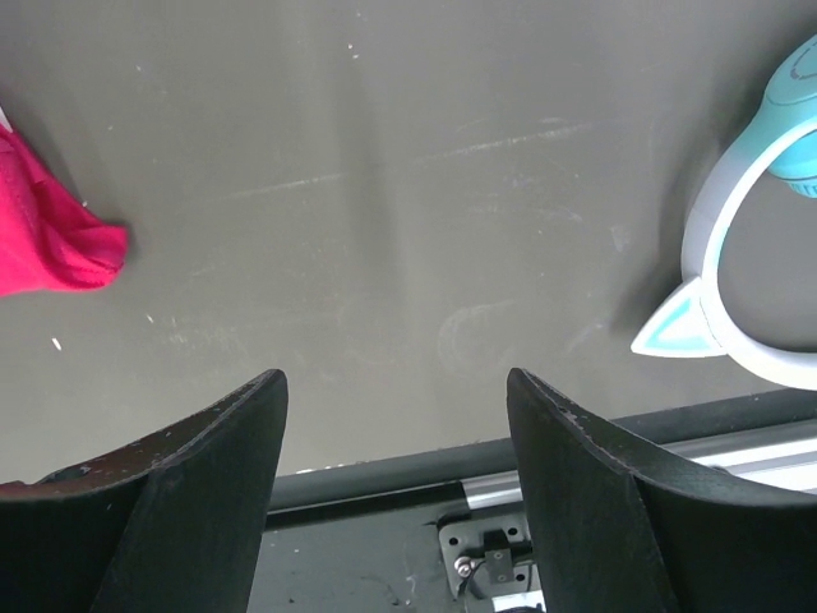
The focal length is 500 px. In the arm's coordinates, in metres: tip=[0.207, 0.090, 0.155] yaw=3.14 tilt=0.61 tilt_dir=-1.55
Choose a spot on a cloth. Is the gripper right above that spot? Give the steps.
Cloth: at (58, 248)
Where the gripper would land: (403, 279)
Gap right in the image: about -0.181 m
Gap up in the image: about 0.020 m
Image right, in the arm's axes = (cos(yaw), sin(yaw)) = (cos(3.14), sin(3.14)) = (-1.000, 0.002)
Image up, in the arm's axes = (-sin(yaw), cos(yaw)) = (-0.002, -1.000)
Move = gap right * image right + gap up * image up = -0.181 * (-1.000, 0.002) + 0.020 * (-0.002, -1.000) = (0.181, -0.020) m
Goal = tip + move = (0.207, 0.090) + (0.181, -0.020) = (0.388, 0.070) m
Length of the move = sqrt(0.181^2 + (-0.020)^2) = 0.182 m
Lined up (within 0.02 m)? 0.182 >= 0.02, so no
